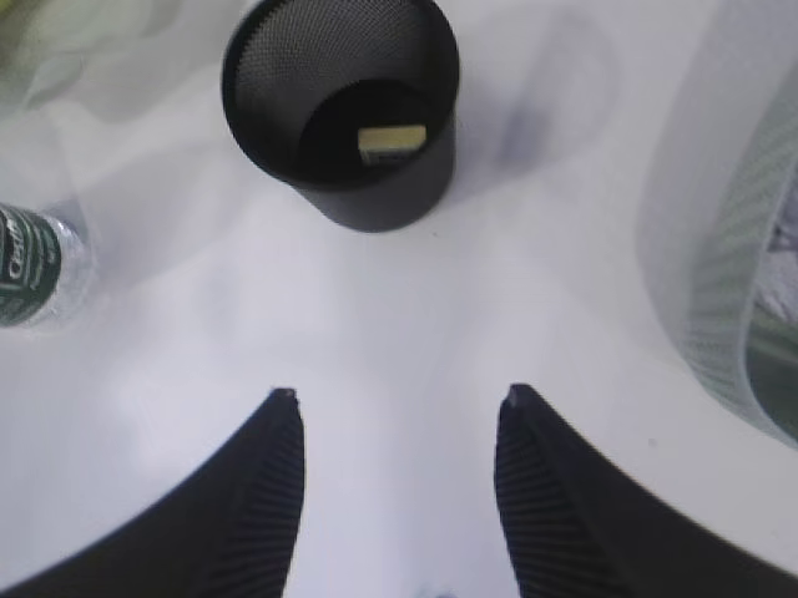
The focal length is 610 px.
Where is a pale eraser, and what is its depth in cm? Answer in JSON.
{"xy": [393, 140], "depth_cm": 27.9}
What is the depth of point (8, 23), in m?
0.337
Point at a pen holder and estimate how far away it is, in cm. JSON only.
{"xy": [339, 112], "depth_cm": 30.6}
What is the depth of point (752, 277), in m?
0.200
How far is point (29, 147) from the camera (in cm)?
33.3
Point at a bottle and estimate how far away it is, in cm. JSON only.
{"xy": [31, 256], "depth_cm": 27.1}
